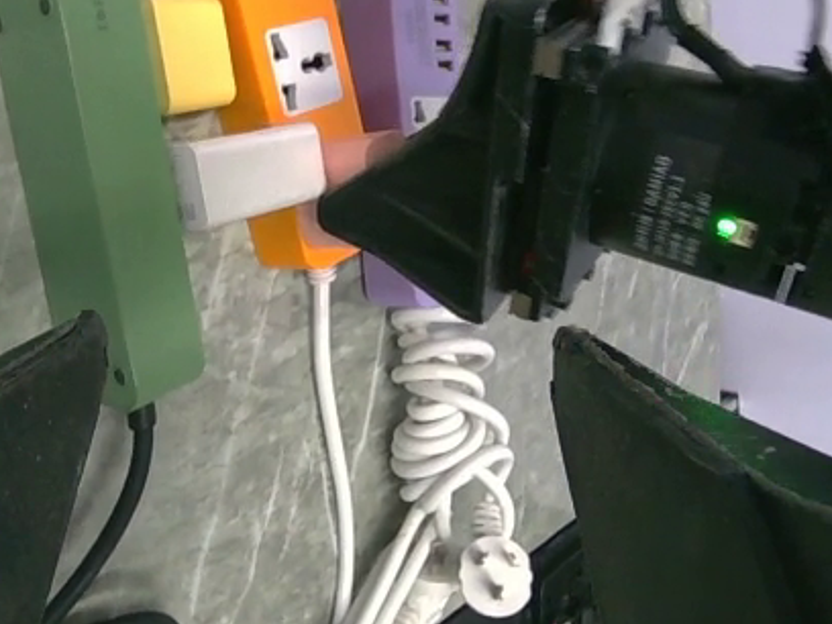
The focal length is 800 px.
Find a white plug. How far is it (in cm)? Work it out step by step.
Location: (494, 567)
Endpoints: (495, 537), (495, 616)
Size in pixels = 616 - 537 = 79 px
Physical size ≈ 3.5 cm
Depth = focal length · physical size / size in pixels = 800 · 3.5 / 79 = 35.4 cm
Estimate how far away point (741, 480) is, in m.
0.08
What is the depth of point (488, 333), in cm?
46.9
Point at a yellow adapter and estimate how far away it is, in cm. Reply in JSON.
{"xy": [194, 72], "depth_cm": 28.2}
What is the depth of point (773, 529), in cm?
6.7
